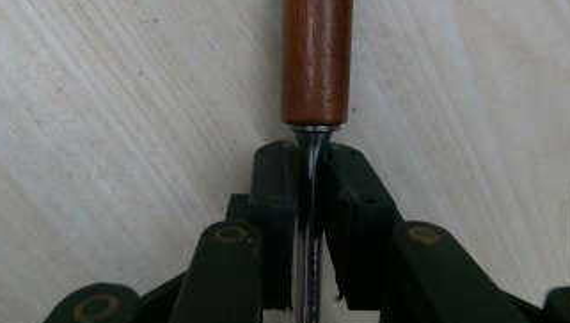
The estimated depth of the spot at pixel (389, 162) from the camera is 0.12m.
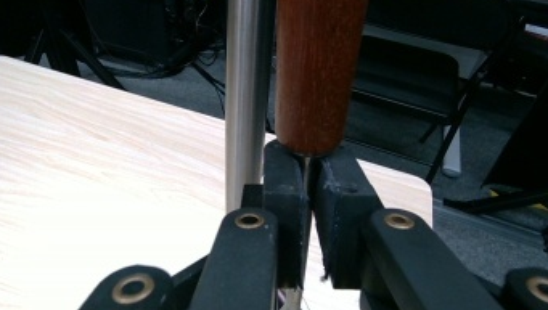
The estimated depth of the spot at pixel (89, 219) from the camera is 0.41m.
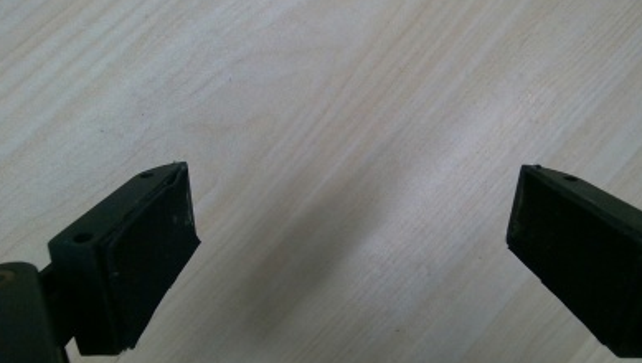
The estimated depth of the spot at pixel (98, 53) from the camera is 0.14m.
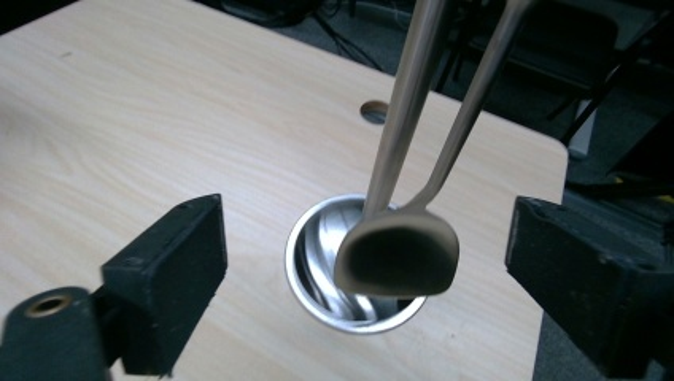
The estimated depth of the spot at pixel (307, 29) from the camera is 1.77m.
